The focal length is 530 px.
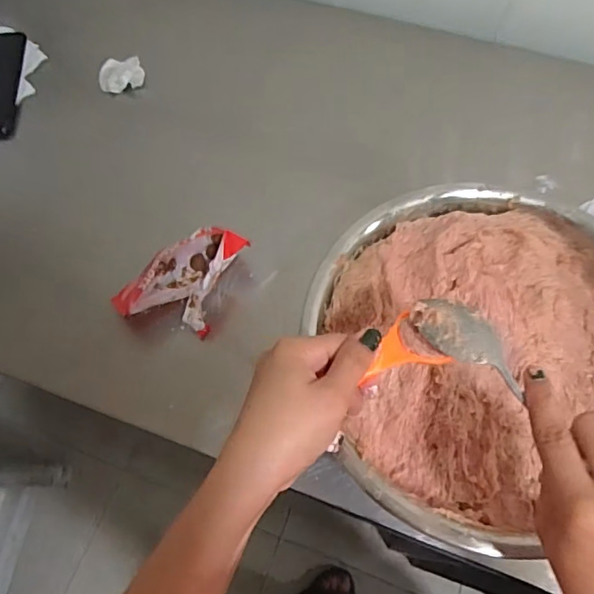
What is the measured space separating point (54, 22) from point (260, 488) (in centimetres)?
72.0

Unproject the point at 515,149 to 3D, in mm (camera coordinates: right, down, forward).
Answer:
(269, -181, 657)

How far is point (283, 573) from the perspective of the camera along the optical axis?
1.142 metres

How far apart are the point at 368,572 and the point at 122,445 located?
0.651 metres

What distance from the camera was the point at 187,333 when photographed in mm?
552

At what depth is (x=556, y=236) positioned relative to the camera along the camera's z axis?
467mm

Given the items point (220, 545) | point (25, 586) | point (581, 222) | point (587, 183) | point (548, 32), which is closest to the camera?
point (220, 545)

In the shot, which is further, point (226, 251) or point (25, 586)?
point (25, 586)

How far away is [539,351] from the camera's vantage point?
430 millimetres

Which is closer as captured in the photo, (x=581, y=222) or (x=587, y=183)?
(x=581, y=222)

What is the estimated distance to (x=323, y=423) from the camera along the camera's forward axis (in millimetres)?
285

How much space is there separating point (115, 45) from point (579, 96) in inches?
23.74

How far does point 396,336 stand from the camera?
0.330 metres

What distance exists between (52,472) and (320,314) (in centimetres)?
101.5

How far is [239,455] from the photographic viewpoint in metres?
0.280

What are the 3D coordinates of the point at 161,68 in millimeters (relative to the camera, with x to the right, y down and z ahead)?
(-178, -301, 703)

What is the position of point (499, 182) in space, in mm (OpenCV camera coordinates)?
(244, -137, 642)

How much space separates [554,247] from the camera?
465 mm

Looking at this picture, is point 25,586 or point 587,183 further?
point 25,586

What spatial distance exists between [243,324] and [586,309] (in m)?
0.317

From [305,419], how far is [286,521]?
3.284 ft

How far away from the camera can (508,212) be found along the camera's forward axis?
46.4 cm

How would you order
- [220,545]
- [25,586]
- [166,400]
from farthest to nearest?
[25,586] → [166,400] → [220,545]
